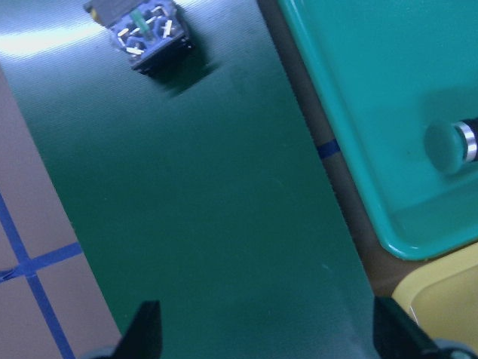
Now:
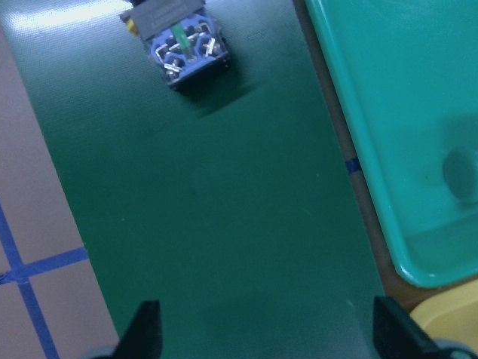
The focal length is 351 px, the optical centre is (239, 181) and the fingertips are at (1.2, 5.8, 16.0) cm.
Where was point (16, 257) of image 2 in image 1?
[22, 252]
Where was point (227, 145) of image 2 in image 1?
[197, 123]
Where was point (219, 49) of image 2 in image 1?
[176, 30]
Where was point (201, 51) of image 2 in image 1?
[159, 33]
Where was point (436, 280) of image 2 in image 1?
[422, 253]
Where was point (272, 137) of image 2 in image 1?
[239, 113]
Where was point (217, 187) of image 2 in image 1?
[192, 166]
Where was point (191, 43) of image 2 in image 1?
[150, 26]
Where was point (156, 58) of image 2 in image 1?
[118, 43]
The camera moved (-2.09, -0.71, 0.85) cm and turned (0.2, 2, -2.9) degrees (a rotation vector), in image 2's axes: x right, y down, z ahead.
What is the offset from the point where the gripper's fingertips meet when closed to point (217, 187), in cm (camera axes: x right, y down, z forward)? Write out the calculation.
In image 1: (192, 166)
Lens distortion: small
Without the rotation = (192, 166) rotated by (-0.2, -2, 2.9) degrees = (180, 164)
Parallax in x = 180 - 217 = -37 px
Pixels from centre = 180 - 239 = -59 px
Depth = (focal length * move right - pixels from centre * move ahead) / parallax = (351 * (-2.09) - (-59) * 0.85) / (-37) = (-733.59 - (-50.15)) / (-37) = -683.44 / (-37) = 18.5 cm
Right of the camera = (x - centre x) * depth / focal length = (217 - 239) * 18.5 / 351 = -1.2 cm
Down from the camera = (y - centre y) * depth / focal length = (187 - 181) * 18.5 / 351 = 0.3 cm
Offset = (right, down, depth) - fingertips = (-1.2, 0.3, 18.5) - (1.2, 5.8, 16.0) = (-2.4, -5.5, 2.5) cm
Between the fingers? no
